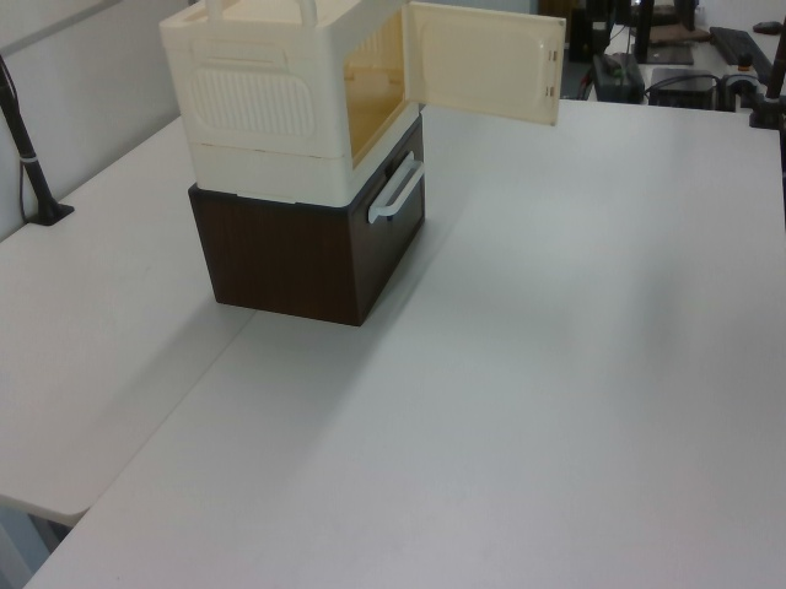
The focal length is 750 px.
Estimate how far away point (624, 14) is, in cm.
110.0
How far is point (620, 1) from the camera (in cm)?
109.2
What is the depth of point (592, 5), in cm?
101.1
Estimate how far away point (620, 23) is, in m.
1.111
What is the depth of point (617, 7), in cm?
110.0
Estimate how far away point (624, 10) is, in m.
1.097
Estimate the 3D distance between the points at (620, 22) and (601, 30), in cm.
10.3
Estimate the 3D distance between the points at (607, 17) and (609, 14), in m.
0.007
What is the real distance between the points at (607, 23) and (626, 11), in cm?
9.4
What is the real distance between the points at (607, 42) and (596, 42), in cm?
1.5
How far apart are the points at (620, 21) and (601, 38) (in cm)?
10.1
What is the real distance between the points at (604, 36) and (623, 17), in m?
0.096
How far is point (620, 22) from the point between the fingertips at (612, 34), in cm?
4.4
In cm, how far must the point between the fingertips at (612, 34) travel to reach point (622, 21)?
4.4
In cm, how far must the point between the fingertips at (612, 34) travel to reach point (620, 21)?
4.4
